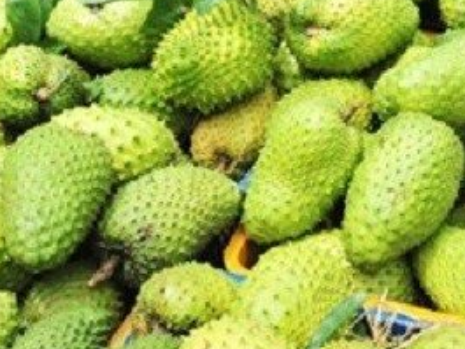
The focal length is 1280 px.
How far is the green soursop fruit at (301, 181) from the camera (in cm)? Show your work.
Edges: (326, 102), (265, 247)
True size: about 23.3 cm
Apparent size = sqrt((326 - 265)^2 + (247 - 102)^2) = 157 px
Depth = focal length * true size / apparent size = 1280 * 23.3 / 157 = 190.0 cm
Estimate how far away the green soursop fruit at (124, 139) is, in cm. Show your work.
Edges: (52, 120), (181, 155)
True size: about 21.0 cm
Apparent size = sqrt((181 - 52)^2 + (155 - 120)^2) = 134 px
Depth = focal length * true size / apparent size = 1280 * 21.0 / 134 = 200.6 cm
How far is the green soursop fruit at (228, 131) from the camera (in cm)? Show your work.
Edges: (266, 88), (235, 175)
True size: about 15.0 cm
Apparent size = sqrt((266 - 235)^2 + (175 - 88)^2) = 92 px
Depth = focal length * true size / apparent size = 1280 * 15.0 / 92 = 208.7 cm
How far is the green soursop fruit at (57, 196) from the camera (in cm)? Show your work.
Edges: (52, 121), (52, 269)
True size: about 21.2 cm
Apparent size = 269 - 121 = 148 px
Depth = focal length * true size / apparent size = 1280 * 21.2 / 148 = 183.4 cm
